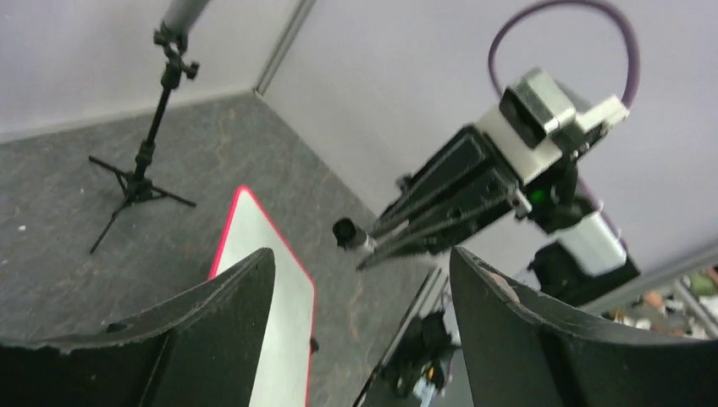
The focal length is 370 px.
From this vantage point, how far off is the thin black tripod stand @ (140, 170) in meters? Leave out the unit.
0.561
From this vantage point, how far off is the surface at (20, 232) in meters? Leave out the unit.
0.509
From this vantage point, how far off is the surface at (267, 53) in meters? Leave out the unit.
0.968
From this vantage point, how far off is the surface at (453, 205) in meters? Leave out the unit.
0.271
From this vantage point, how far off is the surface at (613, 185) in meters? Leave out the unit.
0.758
